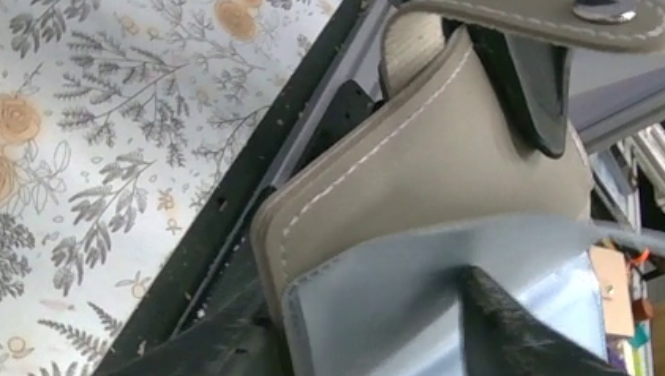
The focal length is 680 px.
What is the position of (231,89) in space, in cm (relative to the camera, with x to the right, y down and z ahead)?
(-7.5, -7.4, 51.9)

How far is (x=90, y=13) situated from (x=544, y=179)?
1.239 ft

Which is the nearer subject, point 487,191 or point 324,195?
point 324,195

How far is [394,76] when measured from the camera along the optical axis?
0.410ft

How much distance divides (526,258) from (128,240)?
0.964ft

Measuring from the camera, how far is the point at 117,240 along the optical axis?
1.300 ft

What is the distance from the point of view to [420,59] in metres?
0.127

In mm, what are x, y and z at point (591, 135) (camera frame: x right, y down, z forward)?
(312, -64, 795)

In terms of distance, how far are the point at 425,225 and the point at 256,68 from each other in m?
0.442

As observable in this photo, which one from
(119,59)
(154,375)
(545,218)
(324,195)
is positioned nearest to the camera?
(154,375)

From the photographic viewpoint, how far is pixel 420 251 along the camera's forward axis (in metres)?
0.123

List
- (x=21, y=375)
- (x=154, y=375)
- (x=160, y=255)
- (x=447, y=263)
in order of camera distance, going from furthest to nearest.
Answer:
(x=160, y=255) > (x=21, y=375) > (x=447, y=263) > (x=154, y=375)

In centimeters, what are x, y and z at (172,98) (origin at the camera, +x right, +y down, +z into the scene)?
(-10.8, -6.1, 47.4)

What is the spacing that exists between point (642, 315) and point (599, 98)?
0.969 feet

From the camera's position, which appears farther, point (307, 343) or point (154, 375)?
point (307, 343)

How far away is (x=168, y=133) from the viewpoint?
0.457m

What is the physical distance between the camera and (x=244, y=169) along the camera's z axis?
1.621ft

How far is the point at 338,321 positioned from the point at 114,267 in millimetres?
298

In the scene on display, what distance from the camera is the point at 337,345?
12.0cm

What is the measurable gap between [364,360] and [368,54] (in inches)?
23.02

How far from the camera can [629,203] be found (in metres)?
1.073

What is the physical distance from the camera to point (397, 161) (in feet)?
0.390

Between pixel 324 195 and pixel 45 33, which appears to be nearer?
pixel 324 195
